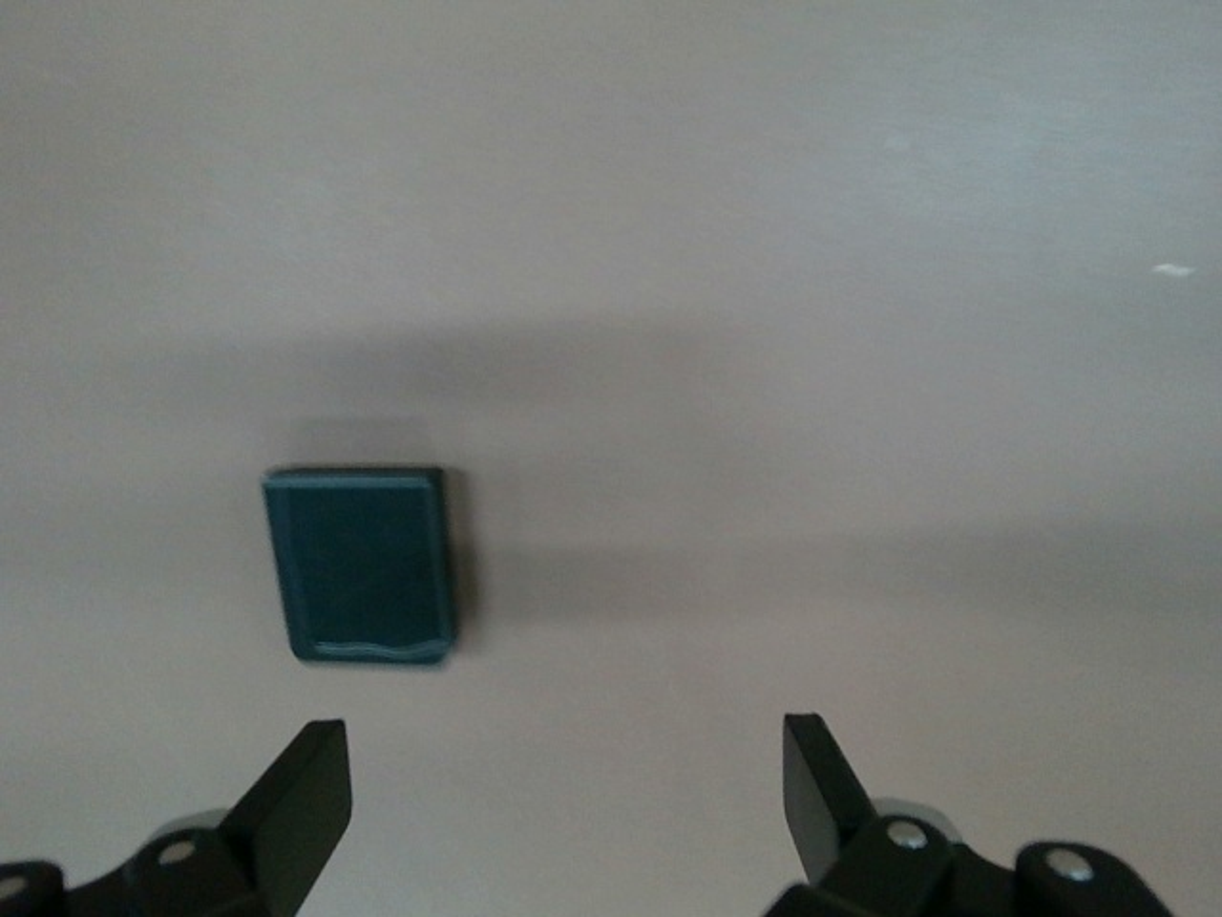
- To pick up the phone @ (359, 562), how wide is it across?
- 7.1 centimeters.
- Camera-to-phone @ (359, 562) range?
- 28.7 centimeters.
